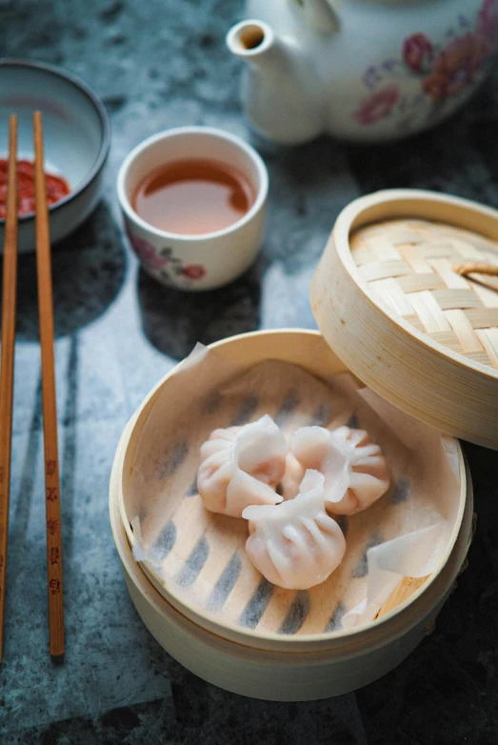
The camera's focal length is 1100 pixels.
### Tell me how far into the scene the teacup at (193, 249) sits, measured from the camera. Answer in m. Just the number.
0.500

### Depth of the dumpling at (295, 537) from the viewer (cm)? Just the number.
44.7

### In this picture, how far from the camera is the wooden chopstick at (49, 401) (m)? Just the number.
0.479

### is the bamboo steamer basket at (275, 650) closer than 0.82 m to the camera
Yes

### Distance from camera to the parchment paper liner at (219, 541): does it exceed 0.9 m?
No

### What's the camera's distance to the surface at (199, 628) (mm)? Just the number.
417

